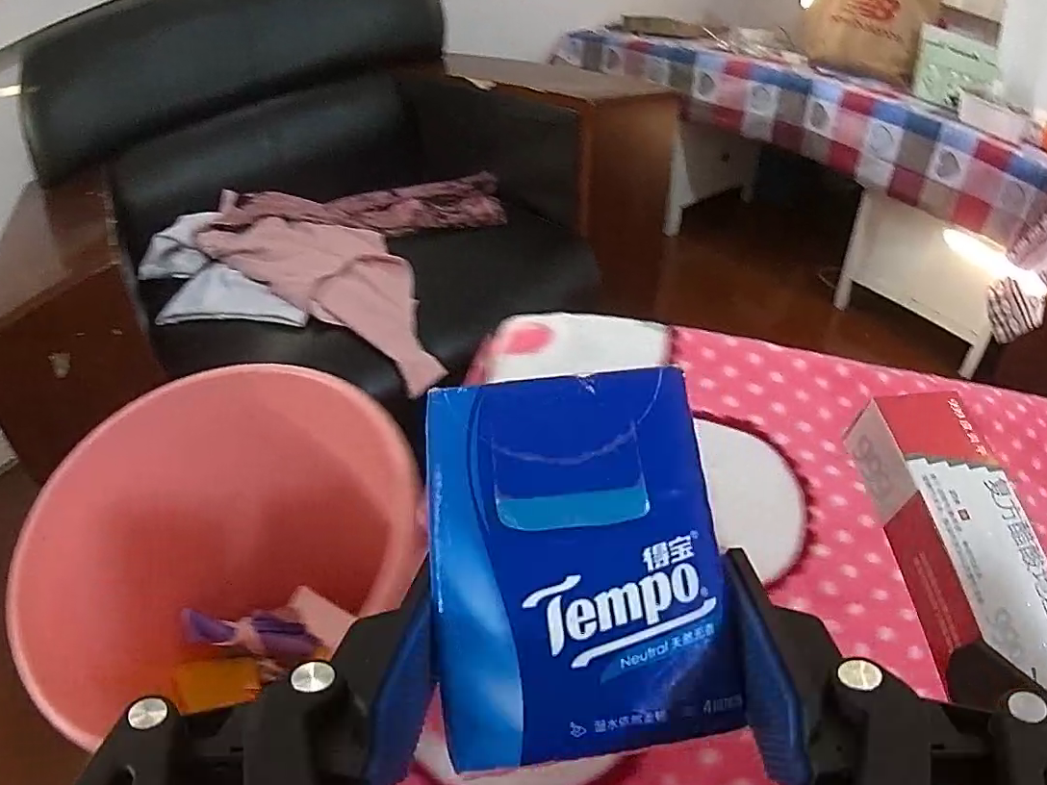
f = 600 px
Question: Which way should the pink bin at pixel 208,513 slide to reach the farther side edge of the photo, left or right?
Answer: Right.

Question: Suppose the pink bin at pixel 208,513 gets nudged to the left in the picture; would it end up more centred?
Answer: No.

